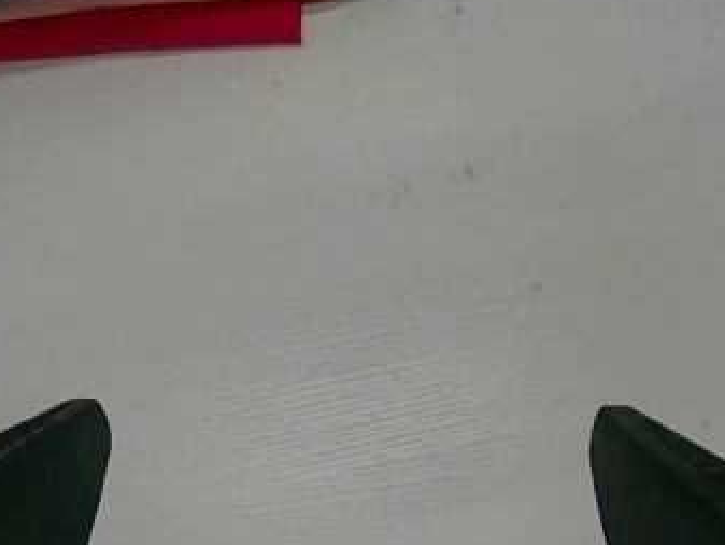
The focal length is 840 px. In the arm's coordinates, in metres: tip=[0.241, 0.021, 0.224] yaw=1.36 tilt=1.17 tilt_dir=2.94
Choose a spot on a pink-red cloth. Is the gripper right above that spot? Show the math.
Pink-red cloth: at (231, 22)
Where the gripper would land: (378, 509)
Gap right in the image ≈ -0.072 m
Gap up in the image ≈ 0.225 m
Image right, in the arm's axes = (cos(yaw), sin(yaw)) = (cos(1.36), sin(1.36)) = (0.209, 0.978)
Image up, in the arm's axes = (-sin(yaw), cos(yaw)) = (-0.978, 0.209)
Move = gap right × image right + gap up × image up = -0.072 × (0.209, 0.978) + 0.225 × (-0.978, 0.209) = (-0.235, -0.023) m
New position = tip + move = (0.241, 0.021) + (-0.235, -0.023) = (0.006, -0.002) m
Length of the move = √((-0.235)² + (-0.023)²) = 0.236 m
Lined up (within 0.02 m)? 0.236 ≥ 0.02, so no
